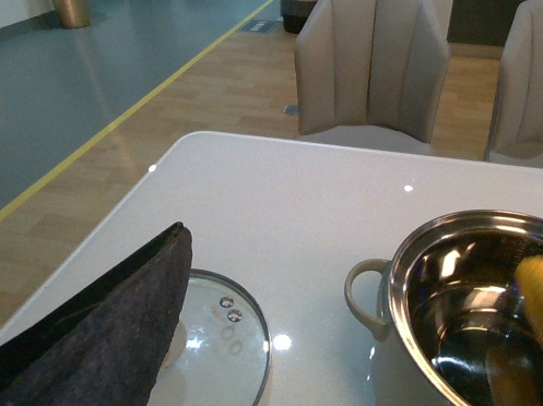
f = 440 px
If the gripper moves 59 centimetres in the direction it points, is it still short of the lid at <215, 330>, or not?
Options: No | Yes
Answer: No
Need to align with the pot at <450, 302>: what's my horizontal and vertical correction?
Options: right: 12 centimetres / up: 29 centimetres | left: 12 centimetres / down: 29 centimetres | right: 12 centimetres / down: 29 centimetres | left: 12 centimetres / up: 29 centimetres
Answer: right: 12 centimetres / down: 29 centimetres
What left/right and up/down correction puts the lid at <215, 330> dead ahead of the jaws?
Options: left: 14 centimetres / down: 35 centimetres | left: 14 centimetres / up: 35 centimetres | right: 14 centimetres / up: 35 centimetres | right: 14 centimetres / down: 35 centimetres
Answer: left: 14 centimetres / down: 35 centimetres
Quick check: fingertips to the pot at <450, 302>, along the approach axis, how far?
Options: 23 centimetres | 40 centimetres
Answer: 23 centimetres
